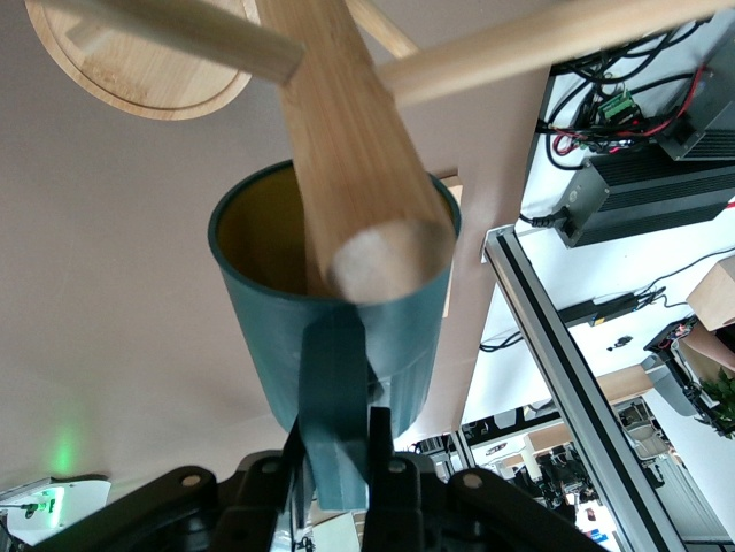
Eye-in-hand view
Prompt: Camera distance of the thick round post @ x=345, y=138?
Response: 8.0 centimetres

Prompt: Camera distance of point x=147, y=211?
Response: 42.6 centimetres

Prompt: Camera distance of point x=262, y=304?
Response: 12.0 centimetres

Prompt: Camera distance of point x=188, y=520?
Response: 10.4 centimetres

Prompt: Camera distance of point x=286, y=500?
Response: 10.6 centimetres

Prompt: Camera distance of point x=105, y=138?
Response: 35.3 centimetres

